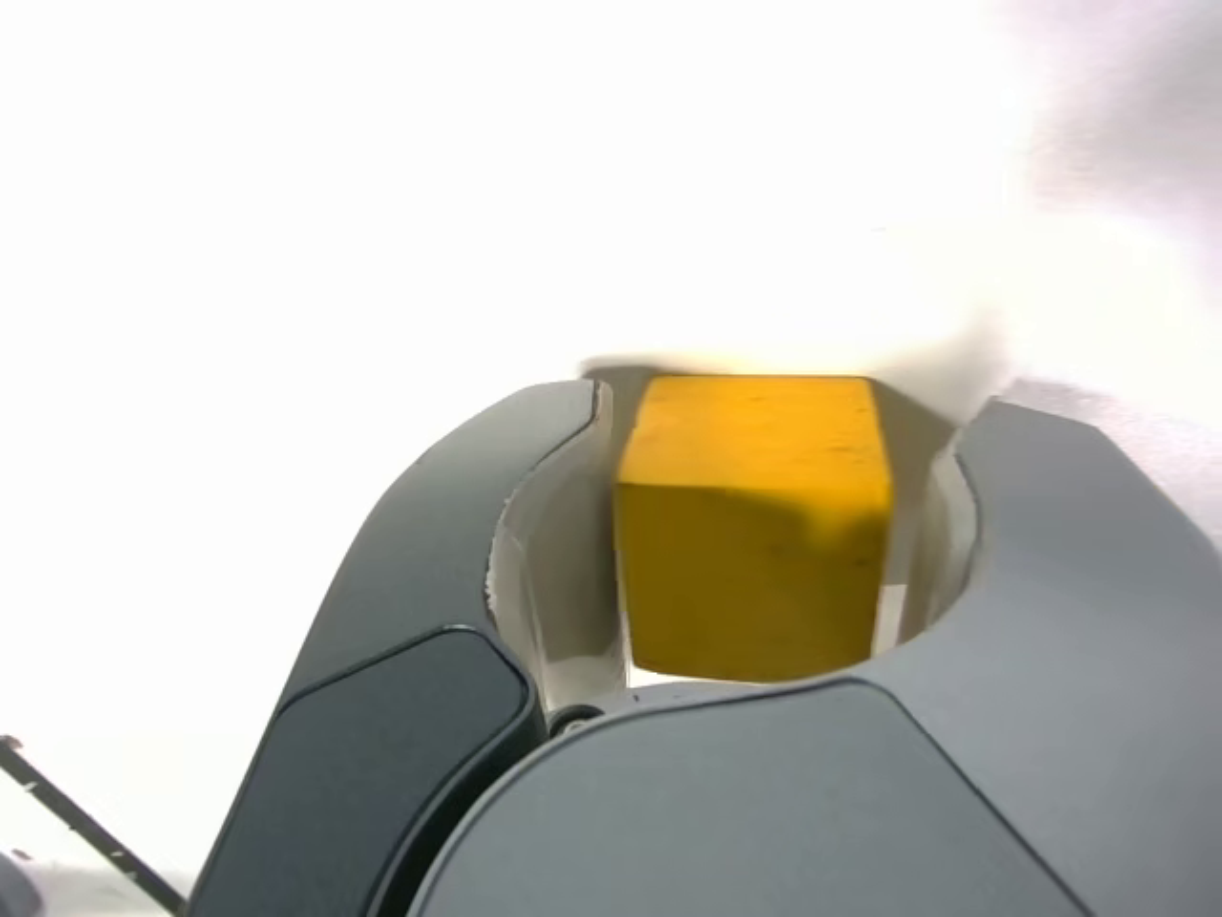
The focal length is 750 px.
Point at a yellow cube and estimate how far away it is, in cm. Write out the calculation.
Position in the image: (753, 488)
Edge pixels: (617, 529), (886, 529)
Apparent size = 886 − 617 = 269 px
True size ≈ 3.8 cm
Depth = focal length × true size / apparent size = 750 × 3.8 / 269 = 10.6 cm
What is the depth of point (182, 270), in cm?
15.2
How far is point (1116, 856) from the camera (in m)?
0.048
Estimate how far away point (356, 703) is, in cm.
6.8
